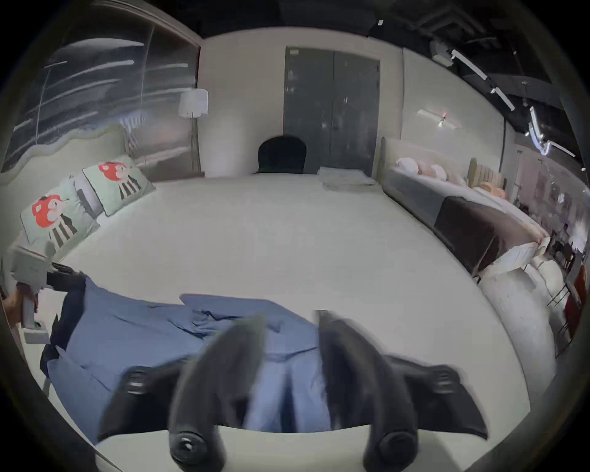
- the surface at column 293, row 278 camera distance: 32 cm
- the surface at column 287, row 166 compared to the surface at column 197, row 139, nearer: The surface at column 287, row 166
- front-most of the surface at column 202, row 136, the surface at column 237, row 269: The surface at column 237, row 269
- the surface at column 308, row 115 z distance from camera: 211 cm
- measured depth of the surface at column 328, row 87: 187 cm
- estimated 3D distance, the surface at column 202, row 136 to the surface at column 308, row 115: 162 cm
